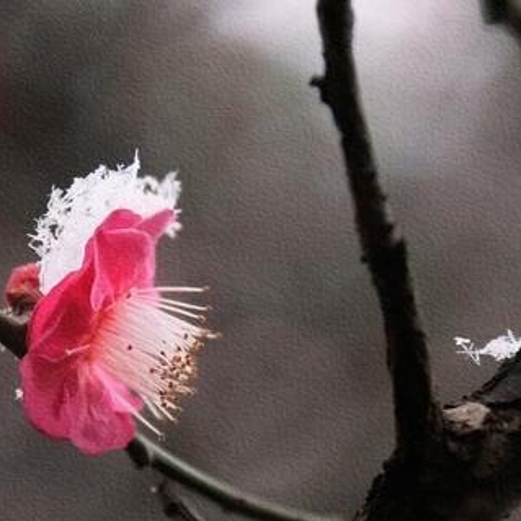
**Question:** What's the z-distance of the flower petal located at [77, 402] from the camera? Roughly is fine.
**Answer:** About 18 centimeters.

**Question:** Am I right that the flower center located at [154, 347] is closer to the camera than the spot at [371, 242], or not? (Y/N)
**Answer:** N.

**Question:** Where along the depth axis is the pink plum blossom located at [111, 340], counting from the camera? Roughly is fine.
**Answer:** About 19 centimeters.

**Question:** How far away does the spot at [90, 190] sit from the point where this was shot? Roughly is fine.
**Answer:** About 19 centimeters.

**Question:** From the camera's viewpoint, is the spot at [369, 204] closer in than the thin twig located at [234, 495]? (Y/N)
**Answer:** Y.

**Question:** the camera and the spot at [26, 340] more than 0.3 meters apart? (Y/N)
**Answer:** N.

